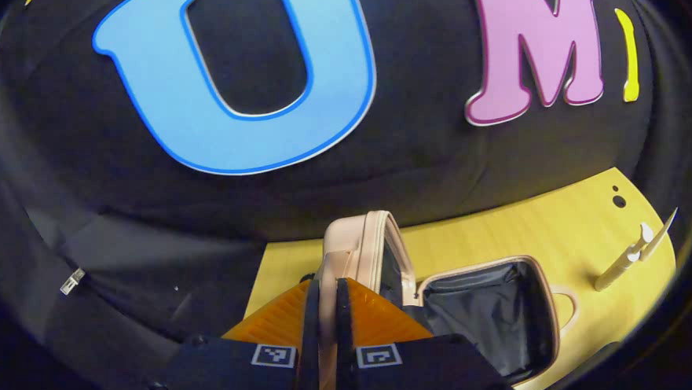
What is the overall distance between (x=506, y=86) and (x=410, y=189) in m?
0.236

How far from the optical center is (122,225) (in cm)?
36.7

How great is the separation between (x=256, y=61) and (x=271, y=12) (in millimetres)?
62

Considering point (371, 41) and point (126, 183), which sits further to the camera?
point (126, 183)

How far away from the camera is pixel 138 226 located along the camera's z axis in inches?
15.48

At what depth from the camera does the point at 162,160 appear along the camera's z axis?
297 mm

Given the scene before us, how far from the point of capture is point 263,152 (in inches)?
11.63

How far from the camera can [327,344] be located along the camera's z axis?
94 millimetres

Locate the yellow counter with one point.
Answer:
[558, 231]

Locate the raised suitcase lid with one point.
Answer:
[369,248]

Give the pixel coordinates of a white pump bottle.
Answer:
(616,264)

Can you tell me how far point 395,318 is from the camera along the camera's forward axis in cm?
9.7

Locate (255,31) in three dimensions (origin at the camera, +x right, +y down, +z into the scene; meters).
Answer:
(-0.088, -0.178, 0.189)

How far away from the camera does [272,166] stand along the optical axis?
12.43 inches

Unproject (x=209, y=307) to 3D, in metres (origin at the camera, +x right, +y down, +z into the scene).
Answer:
(-0.356, 0.355, 0.550)

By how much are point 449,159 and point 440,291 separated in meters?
0.250

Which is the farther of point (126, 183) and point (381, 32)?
point (126, 183)

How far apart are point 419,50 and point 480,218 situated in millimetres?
431

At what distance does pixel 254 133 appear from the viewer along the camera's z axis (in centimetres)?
27.3

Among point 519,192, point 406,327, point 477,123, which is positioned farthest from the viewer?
point 519,192
